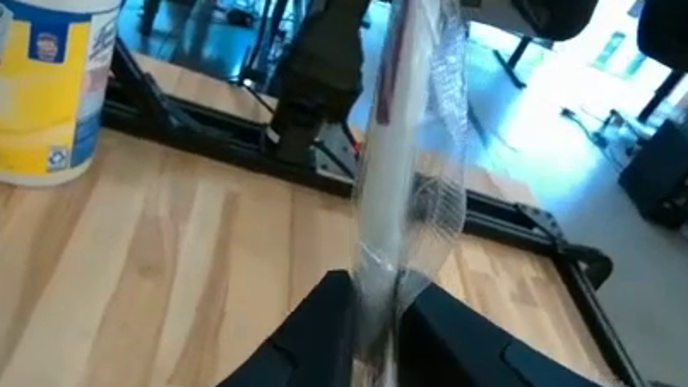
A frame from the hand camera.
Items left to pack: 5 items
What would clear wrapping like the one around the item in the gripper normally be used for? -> Protecting and packaging items
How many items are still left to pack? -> There are 5 items left to pack.
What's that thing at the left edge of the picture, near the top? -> It's a round tub with a yellow and blue label.
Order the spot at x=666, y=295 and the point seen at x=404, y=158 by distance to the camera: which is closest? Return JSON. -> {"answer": "point seen at x=404, y=158"}
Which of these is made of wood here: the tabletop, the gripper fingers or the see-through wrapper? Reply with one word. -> Tabletop
